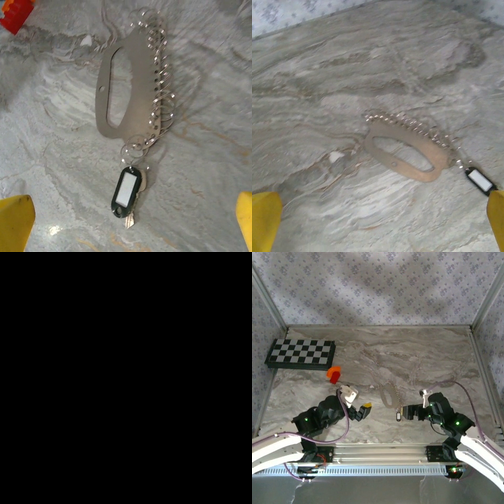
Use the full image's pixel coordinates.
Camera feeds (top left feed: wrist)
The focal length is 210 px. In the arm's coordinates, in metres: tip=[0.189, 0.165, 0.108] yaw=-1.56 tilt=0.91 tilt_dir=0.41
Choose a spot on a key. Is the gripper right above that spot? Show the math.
Key: at (143, 181)
Where the gripper would land: (184, 203)
Gap right in the image ≈ -0.035 m
Gap up in the image ≈ 0.020 m
Image right, in the arm's axes = (cos(yaw), sin(yaw)) = (cos(-1.56), sin(-1.56)) = (0.011, -1.000)
Image up, in the arm's axes = (-sin(yaw), cos(yaw)) = (1.000, 0.011)
Move = gap right × image right + gap up × image up = -0.035 × (0.011, -1.000) + 0.020 × (1.000, 0.011) = (0.020, 0.035) m
New position = tip + move = (0.189, 0.165) + (0.020, 0.035) = (0.209, 0.200) m
Length of the move = √(0.020² + 0.035²) = 0.040 m
Lined up (within 0.02 m)? 0.040 ≥ 0.02, so no
